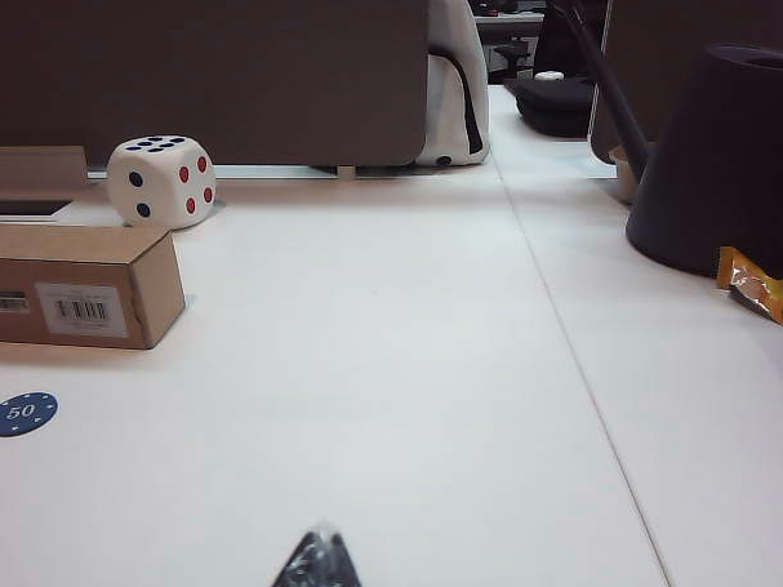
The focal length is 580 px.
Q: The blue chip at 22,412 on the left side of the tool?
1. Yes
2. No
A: 1
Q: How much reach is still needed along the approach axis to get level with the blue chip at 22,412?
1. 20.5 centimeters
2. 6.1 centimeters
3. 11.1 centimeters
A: 1
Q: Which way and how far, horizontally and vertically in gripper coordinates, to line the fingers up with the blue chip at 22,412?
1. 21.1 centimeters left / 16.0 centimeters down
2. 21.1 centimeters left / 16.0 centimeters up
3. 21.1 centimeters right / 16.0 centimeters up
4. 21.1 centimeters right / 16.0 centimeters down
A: 1
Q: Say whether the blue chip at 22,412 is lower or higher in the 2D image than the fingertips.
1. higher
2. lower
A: 1
